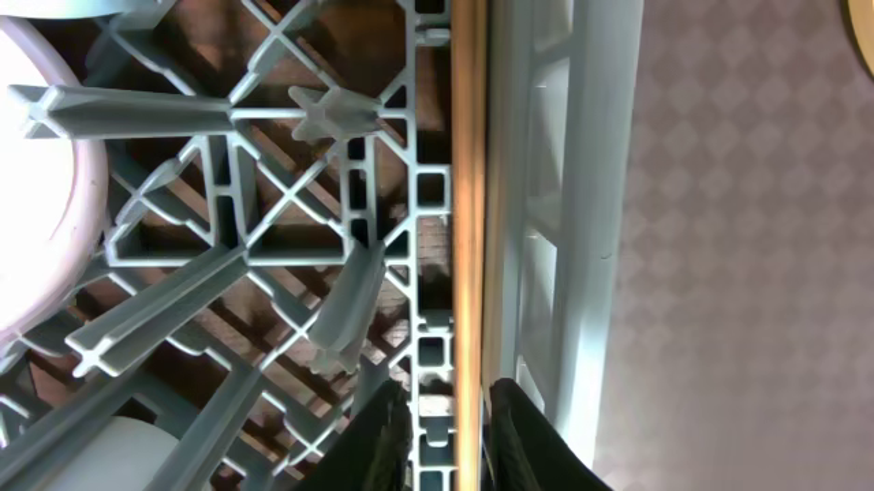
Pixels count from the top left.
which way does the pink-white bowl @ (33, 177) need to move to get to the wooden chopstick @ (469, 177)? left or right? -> right
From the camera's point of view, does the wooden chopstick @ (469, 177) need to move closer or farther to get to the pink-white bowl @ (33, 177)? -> closer
